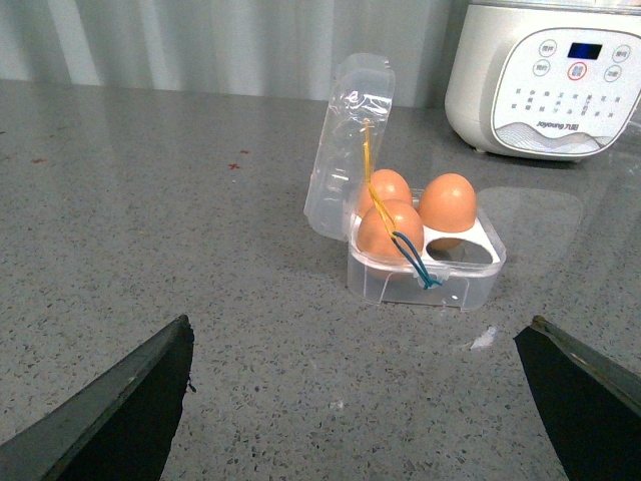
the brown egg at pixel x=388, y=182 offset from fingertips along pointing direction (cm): 18
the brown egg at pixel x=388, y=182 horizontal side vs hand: right
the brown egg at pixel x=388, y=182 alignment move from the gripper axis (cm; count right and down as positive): 4, 3
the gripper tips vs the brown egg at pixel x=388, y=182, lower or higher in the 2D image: lower
